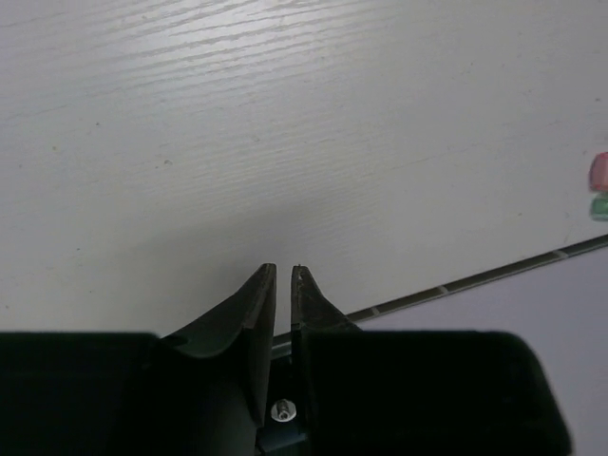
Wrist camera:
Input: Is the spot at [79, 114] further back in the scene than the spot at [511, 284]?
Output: no
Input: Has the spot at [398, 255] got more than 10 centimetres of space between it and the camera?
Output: yes
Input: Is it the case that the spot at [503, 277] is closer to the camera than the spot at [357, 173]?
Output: no
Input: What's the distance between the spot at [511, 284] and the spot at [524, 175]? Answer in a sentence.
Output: They're about 8.2 centimetres apart.
